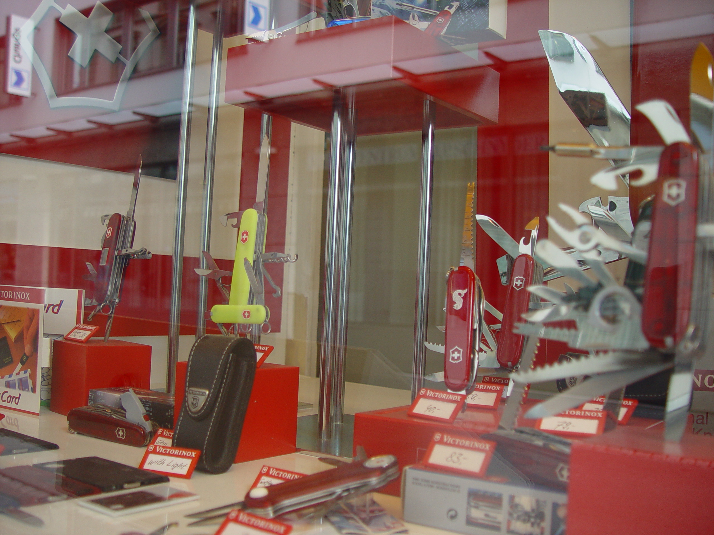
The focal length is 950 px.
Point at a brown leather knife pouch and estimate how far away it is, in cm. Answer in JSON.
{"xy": [216, 399], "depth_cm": 67.4}
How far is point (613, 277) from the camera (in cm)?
50.2
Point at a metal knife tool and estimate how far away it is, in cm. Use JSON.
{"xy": [311, 489], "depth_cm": 54.2}
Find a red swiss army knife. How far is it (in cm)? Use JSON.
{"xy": [518, 299], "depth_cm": 61.7}
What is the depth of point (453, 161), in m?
0.876
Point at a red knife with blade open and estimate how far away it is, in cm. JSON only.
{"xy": [672, 247], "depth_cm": 48.5}
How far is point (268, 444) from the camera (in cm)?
73.8
